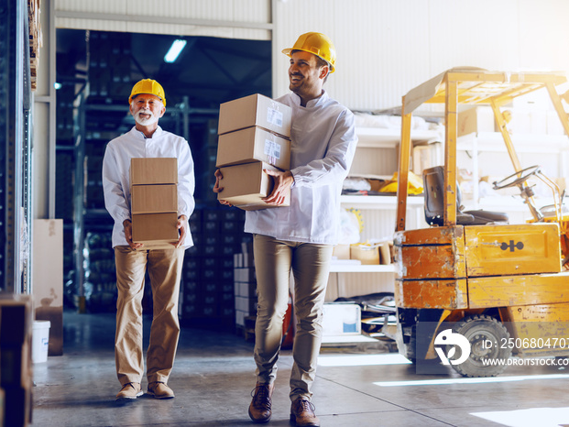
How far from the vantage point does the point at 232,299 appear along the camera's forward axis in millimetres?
10039

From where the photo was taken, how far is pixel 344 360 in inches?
230

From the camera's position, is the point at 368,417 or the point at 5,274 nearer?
the point at 5,274

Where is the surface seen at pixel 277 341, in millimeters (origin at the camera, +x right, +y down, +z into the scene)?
(-40, 685, 3373)

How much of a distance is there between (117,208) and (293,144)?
3.92ft

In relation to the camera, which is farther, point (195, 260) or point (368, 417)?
point (195, 260)

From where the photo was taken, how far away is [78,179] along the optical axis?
42.1ft

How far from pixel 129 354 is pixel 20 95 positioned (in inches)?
66.5

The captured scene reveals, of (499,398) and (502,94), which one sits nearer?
(499,398)

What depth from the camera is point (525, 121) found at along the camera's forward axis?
7.55m

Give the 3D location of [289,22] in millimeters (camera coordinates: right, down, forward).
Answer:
(54, -2274, 7491)

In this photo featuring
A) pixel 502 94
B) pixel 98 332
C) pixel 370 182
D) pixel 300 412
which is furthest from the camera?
pixel 98 332

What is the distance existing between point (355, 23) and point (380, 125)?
1.55m

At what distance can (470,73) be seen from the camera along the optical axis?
16.1 ft

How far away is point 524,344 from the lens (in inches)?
187

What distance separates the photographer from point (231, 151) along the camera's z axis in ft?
10.8

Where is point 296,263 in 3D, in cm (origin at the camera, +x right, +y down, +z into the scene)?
(6, 27, 340)

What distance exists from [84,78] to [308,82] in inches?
449

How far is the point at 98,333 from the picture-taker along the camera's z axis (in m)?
8.28

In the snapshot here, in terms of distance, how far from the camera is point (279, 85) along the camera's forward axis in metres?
7.34

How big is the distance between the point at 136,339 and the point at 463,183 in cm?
463

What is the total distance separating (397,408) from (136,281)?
174cm

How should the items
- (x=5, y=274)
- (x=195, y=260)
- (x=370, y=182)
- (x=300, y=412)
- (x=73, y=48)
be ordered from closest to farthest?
(x=5, y=274)
(x=300, y=412)
(x=370, y=182)
(x=195, y=260)
(x=73, y=48)
